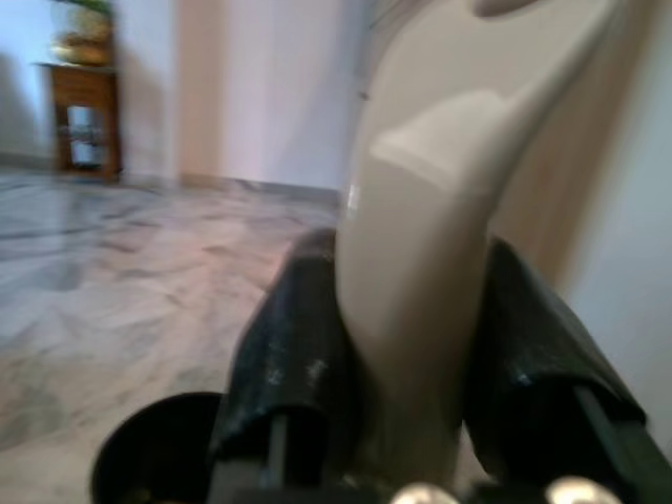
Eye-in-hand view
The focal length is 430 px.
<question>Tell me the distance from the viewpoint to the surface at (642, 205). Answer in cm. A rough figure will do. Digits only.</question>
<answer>89</answer>
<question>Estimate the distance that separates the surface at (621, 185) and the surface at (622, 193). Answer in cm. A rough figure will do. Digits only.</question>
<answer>2</answer>
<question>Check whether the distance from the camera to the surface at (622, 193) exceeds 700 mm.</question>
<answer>yes</answer>
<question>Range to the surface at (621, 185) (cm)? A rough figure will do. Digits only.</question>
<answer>95</answer>
